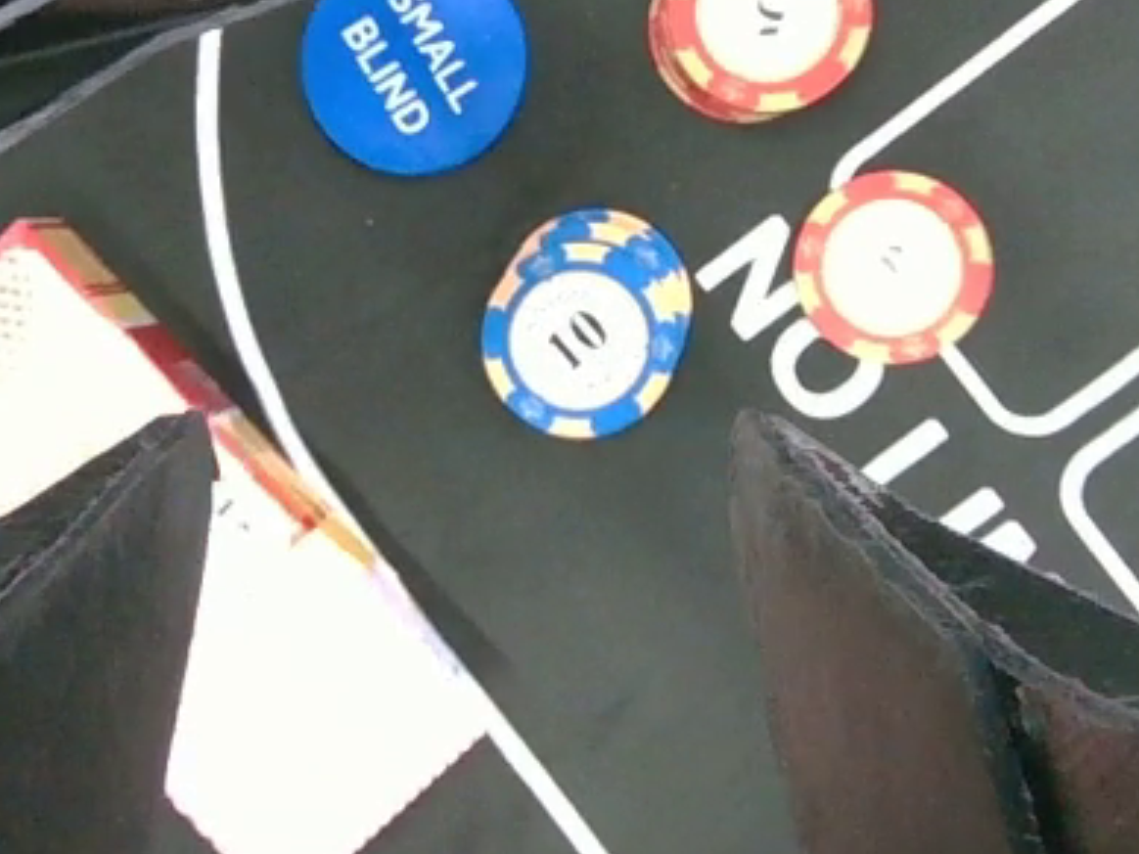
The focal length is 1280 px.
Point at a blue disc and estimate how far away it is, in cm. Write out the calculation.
Location: (415, 33)
Endpoints: (303, 60), (526, 60)
Apparent size = 526 − 303 = 223 px
Actual size ≈ 4.8 cm
Depth = focal length × actual size / apparent size = 1280 × 4.8 / 223 = 27.6 cm
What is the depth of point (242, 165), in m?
0.28
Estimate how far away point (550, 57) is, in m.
0.27
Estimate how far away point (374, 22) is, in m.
0.27
